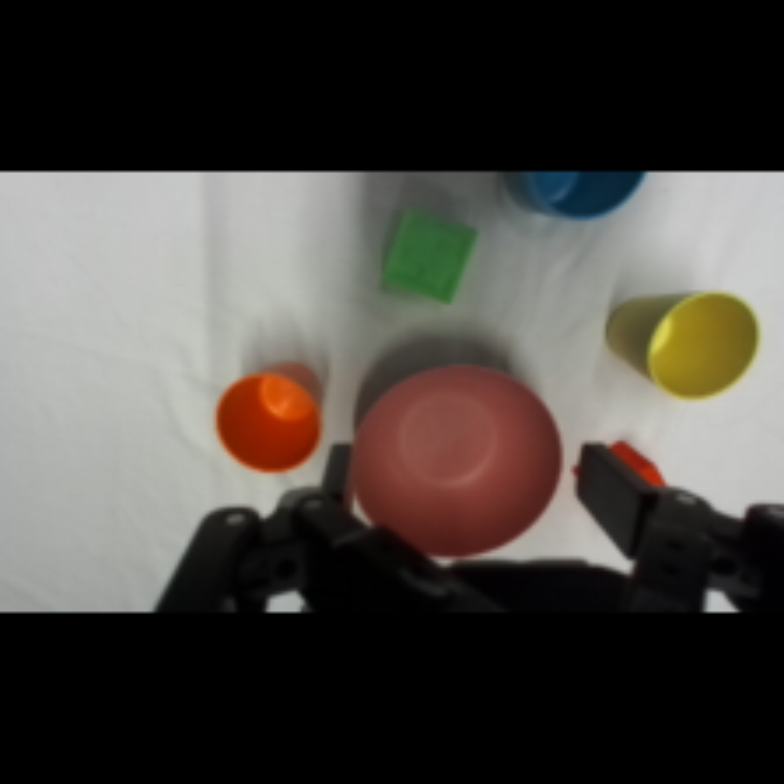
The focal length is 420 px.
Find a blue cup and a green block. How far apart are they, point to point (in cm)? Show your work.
Blue cup: at (561, 194), depth ≈ 34.4 cm
Green block: at (428, 257), depth ≈ 31.3 cm
Gap in the image plane ≈ 12.7 cm
Depth gap = 34.4 - 31.3 = 3.1 cm
Total distance = sqrt(gap in the image plane^2 + depth gap^2) = sqrt(12.7^2 + 3.1^2) = 13.1 cm
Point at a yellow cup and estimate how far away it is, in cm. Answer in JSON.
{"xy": [691, 348], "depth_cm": 35.3}
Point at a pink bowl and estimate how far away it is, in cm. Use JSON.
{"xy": [456, 460], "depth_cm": 41.0}
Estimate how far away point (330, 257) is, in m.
0.358
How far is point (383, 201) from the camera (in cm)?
34.6
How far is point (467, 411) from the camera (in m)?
0.395
